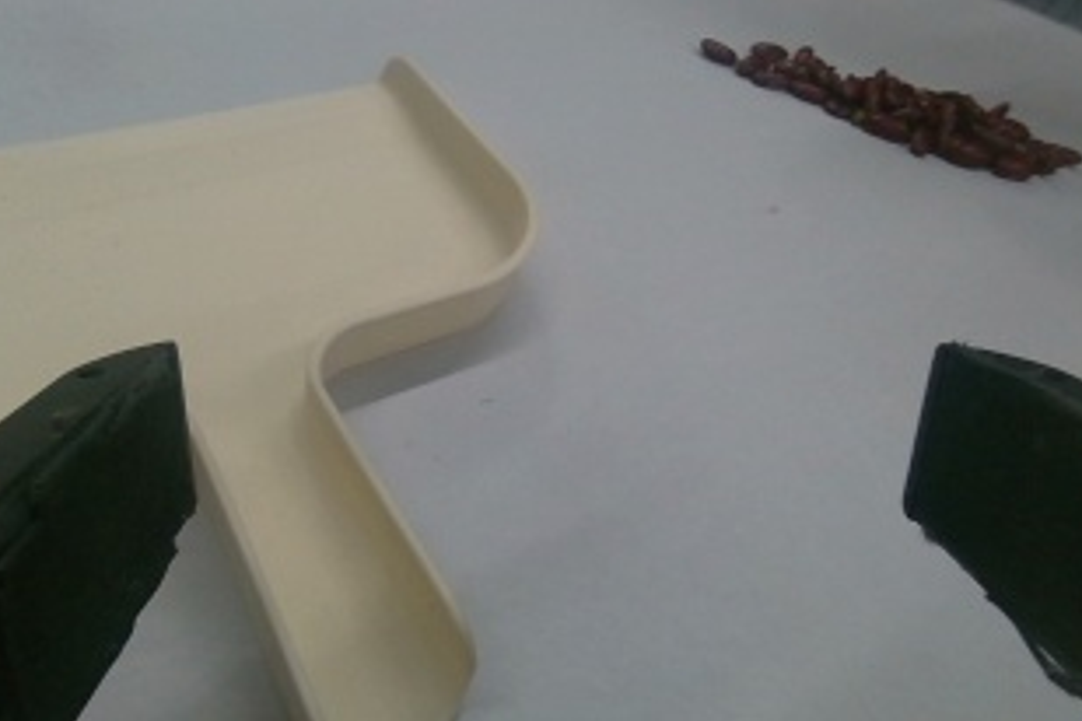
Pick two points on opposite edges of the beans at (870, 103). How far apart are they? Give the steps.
True span ~ 15.2 cm
Edge pixels: (701, 55), (1081, 163)
Apparent span = sqrt((1081 - 701)**2 + (163 - 55)**2) = 395 px
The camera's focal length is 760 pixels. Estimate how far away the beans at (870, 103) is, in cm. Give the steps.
Depth = focal length * true span / apparent span = 760 * 15.2 / 395 = 29.2 cm
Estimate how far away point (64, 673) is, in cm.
6.6
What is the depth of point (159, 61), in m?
0.236
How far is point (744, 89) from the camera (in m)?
0.290
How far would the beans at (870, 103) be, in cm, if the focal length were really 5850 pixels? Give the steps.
Depth = focal length * true span / apparent span = 5850 * 15.2 / 395 = 225.1 cm
